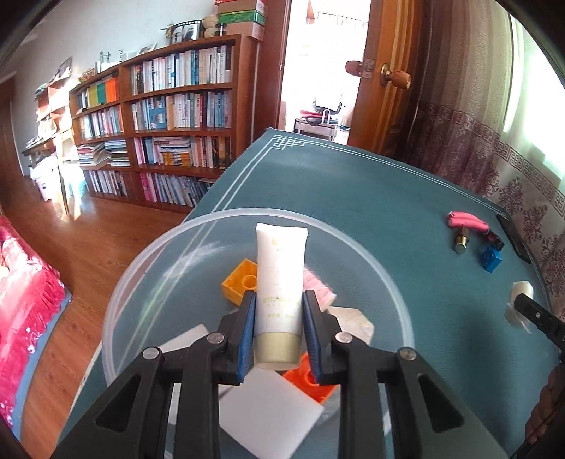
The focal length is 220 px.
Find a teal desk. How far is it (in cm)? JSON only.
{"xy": [353, 191], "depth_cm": 31.6}
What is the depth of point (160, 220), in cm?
131.3
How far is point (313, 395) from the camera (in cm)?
10.6
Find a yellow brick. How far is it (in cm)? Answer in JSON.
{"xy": [238, 282], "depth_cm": 16.2}
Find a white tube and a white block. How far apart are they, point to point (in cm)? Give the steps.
White tube: at (279, 286), depth ≈ 10.8 cm
White block: at (268, 417), depth ≈ 8.8 cm
Gap across the image ≈ 7.1 cm
Depth gap = 10.8 - 8.8 = 2.0 cm
Straight-line distance = sqrt(gap across the image^2 + depth gap^2) = sqrt(7.1^2 + 2.0^2) = 7.4 cm
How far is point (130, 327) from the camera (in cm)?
12.9
